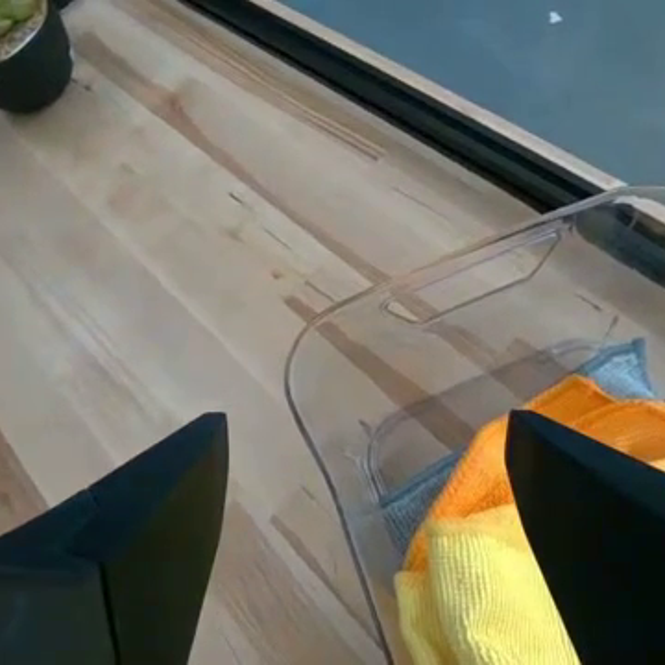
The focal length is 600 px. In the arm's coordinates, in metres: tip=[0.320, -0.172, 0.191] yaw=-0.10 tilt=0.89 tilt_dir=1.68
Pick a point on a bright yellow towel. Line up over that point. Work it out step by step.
Bright yellow towel: pixel (483, 592)
Where the gripper would land: (430, 543)
Gap right in the image ≈ 0.017 m
Gap up in the image ≈ -0.015 m
Image right, in the arm's axes = (cos(yaw), sin(yaw)) = (cos(-0.10), sin(-0.10)) = (0.995, -0.100)
Image up, in the arm's axes = (-sin(yaw), cos(yaw)) = (0.100, 0.995)
Move = gap right × image right + gap up × image up = 0.017 × (0.995, -0.100) + (-0.015) × (0.100, 0.995) = (0.015, -0.017) m
New position = tip + move = (0.320, -0.172) + (0.015, -0.017) = (0.335, -0.189) m
Length of the move = √(0.015² + (-0.017)²) = 0.023 m
Lined up before the move (within 0.02 m)? 0.023 ≥ 0.02, so no
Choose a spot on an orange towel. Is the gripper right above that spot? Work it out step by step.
Orange towel: pixel (628, 425)
Where the gripper would land: (430, 543)
Gap right in the image ≈ 0.082 m
Gap up in the image ≈ 0.048 m
Image right, in the arm's axes = (cos(yaw), sin(yaw)) = (cos(-0.10), sin(-0.10)) = (0.995, -0.100)
Image up, in the arm's axes = (-sin(yaw), cos(yaw)) = (0.100, 0.995)
Move = gap right × image right + gap up × image up = 0.082 × (0.995, -0.100) + 0.048 × (0.100, 0.995) = (0.086, 0.040) m
New position = tip + move = (0.320, -0.172) + (0.086, 0.040) = (0.406, -0.132) m
Length of the move = √(0.086² + 0.040²) = 0.095 m
Lined up (within 0.02 m)? 0.095 ≥ 0.02, so no
